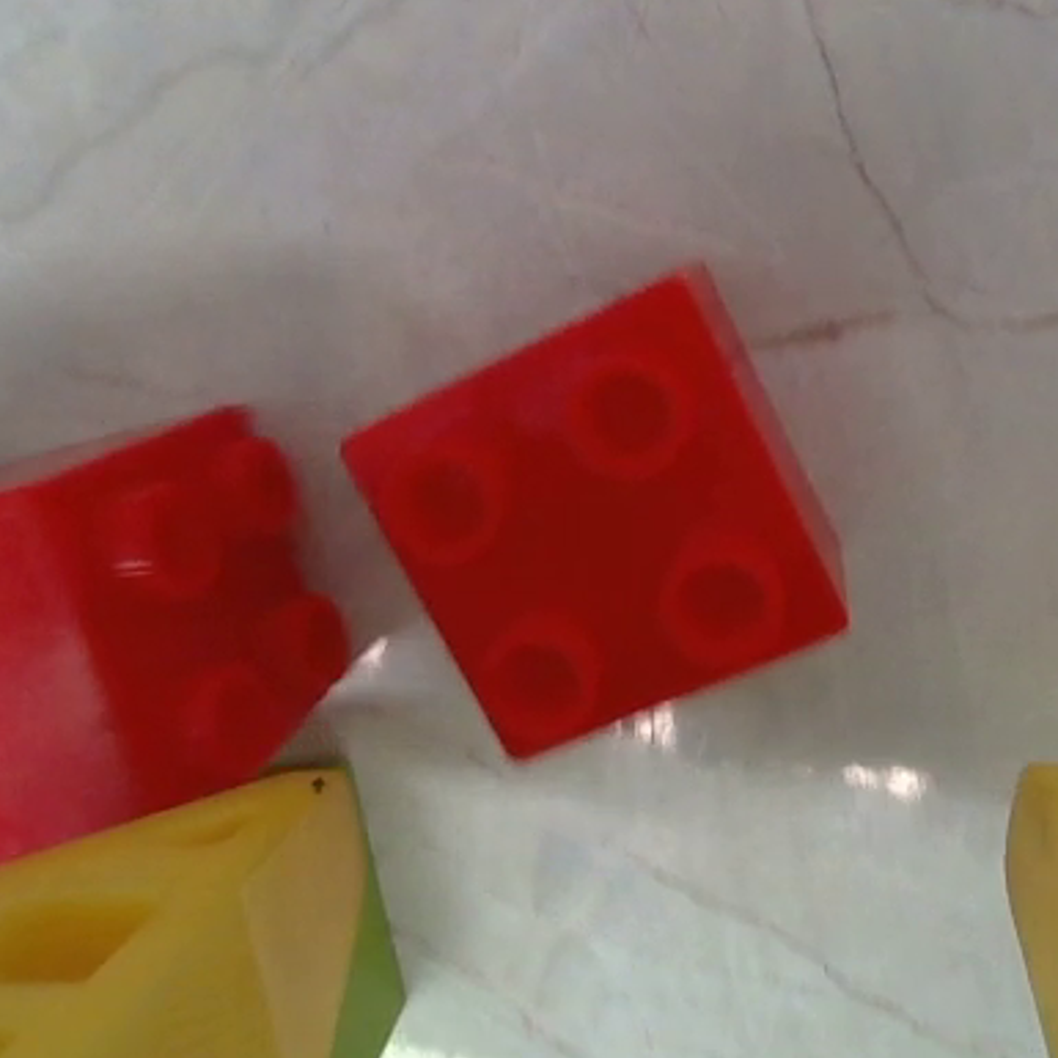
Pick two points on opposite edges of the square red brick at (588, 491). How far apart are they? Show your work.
Real span: about 3.0 cm
Edges: (517, 349), (689, 693)
Span in pixels = sqrt((689 - 517)^2 + (693 - 349)^2) = 385 px
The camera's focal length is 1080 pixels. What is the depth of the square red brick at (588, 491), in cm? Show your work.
Distance = focal length * real span / span in pixels = 1080 * 3.0 / 385 = 8.4 cm
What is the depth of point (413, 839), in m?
0.12
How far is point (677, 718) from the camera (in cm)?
11.0
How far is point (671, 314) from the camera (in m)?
0.08
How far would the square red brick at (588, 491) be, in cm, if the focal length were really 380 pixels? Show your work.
Distance = focal length * real span / span in pixels = 380 * 3.0 / 385 = 3.0 cm
